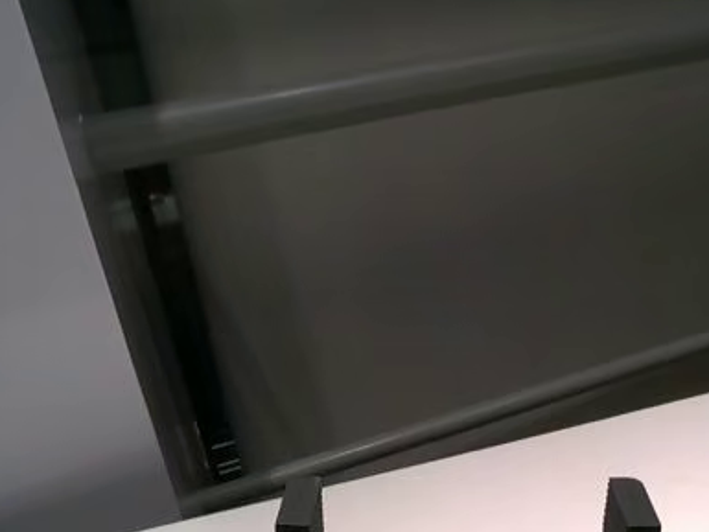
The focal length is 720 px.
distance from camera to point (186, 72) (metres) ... 0.820
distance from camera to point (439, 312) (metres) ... 0.924
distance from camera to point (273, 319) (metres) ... 0.885
